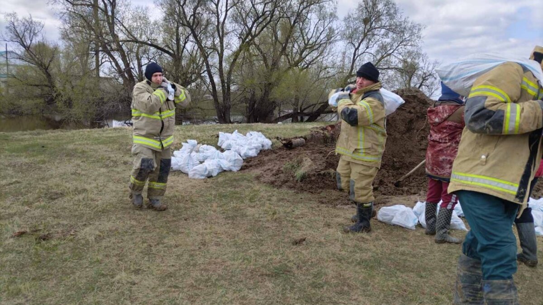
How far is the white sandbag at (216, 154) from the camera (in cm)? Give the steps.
Edge pixels: (206, 158), (224, 158)
Actual size ~ 32.8 cm
Size in pixels = 224 - 206 = 18 px
Focal length ~ 350 px
Distance from the camera = focal length * actual size / size in pixels = 350 * 32.8 / 18 = 637.8 cm
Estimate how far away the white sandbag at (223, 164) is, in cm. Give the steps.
Edge pixels: (214, 159), (231, 170)
Actual size ~ 35.4 cm
Size in pixels = sqrt((231 - 214)**2 + (170 - 159)**2) = 20 px
Distance from the camera = focal length * actual size / size in pixels = 350 * 35.4 / 20 = 619.5 cm
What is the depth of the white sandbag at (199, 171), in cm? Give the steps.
Edge pixels: (188, 172), (208, 172)
Actual size ~ 34.3 cm
Size in pixels = 208 - 188 = 20 px
Distance from the camera = focal length * actual size / size in pixels = 350 * 34.3 / 20 = 600.2 cm
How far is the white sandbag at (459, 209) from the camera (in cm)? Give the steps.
Edge pixels: (458, 201), (463, 216)
Actual size ~ 19.3 cm
Size in pixels = sqrt((463 - 458)**2 + (216 - 201)**2) = 16 px
Distance from the camera = focal length * actual size / size in pixels = 350 * 19.3 / 16 = 422.2 cm
